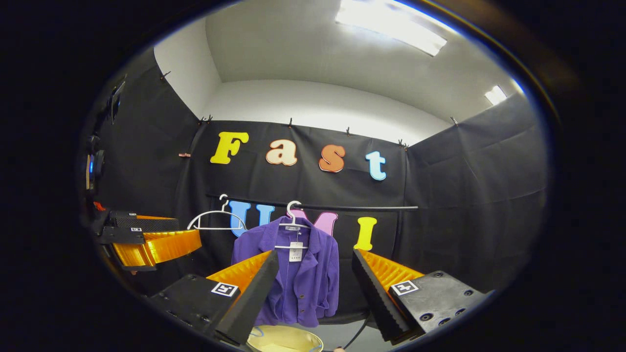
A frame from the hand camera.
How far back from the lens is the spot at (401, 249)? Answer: 100.6 centimeters.
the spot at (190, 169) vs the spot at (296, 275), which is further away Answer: The spot at (190, 169).
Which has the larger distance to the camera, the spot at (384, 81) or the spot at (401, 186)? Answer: The spot at (384, 81).
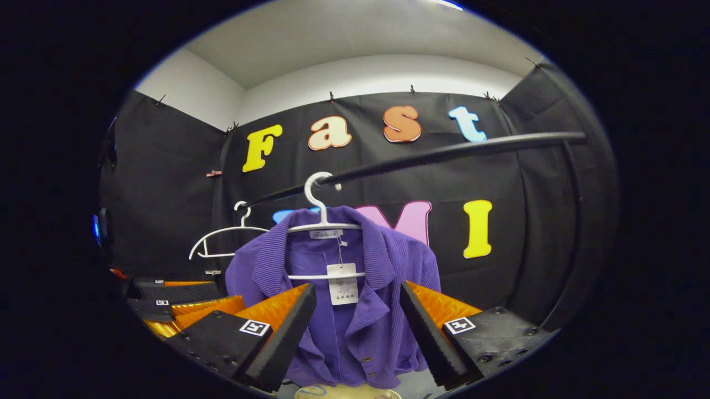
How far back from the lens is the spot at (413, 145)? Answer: 76.0 centimeters.
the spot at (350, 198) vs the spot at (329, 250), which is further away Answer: The spot at (350, 198).
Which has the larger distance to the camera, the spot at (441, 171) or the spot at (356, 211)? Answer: The spot at (441, 171).
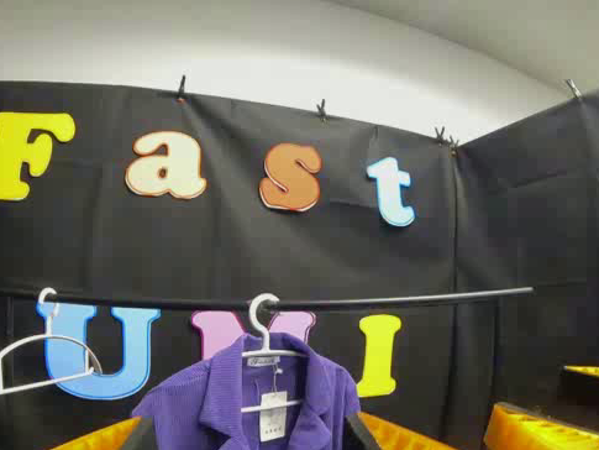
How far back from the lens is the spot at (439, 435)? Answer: 114.3 centimeters.
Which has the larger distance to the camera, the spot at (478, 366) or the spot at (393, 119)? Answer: The spot at (393, 119).
